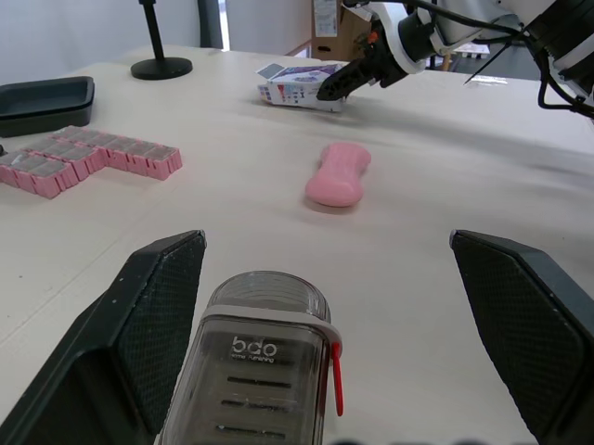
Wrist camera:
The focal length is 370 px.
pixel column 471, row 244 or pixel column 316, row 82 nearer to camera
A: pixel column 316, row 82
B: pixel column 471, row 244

B

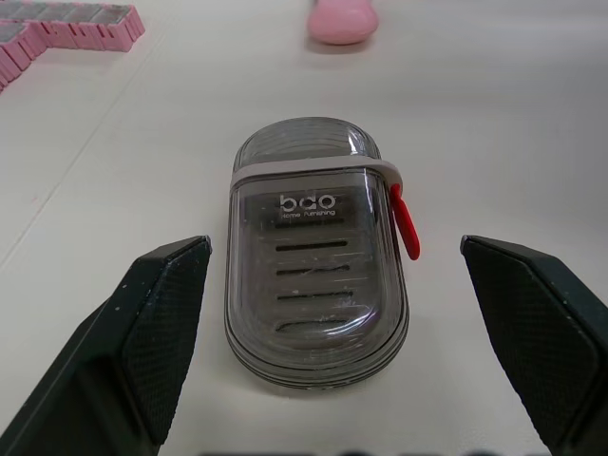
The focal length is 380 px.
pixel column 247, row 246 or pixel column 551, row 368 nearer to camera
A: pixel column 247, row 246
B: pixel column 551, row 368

B

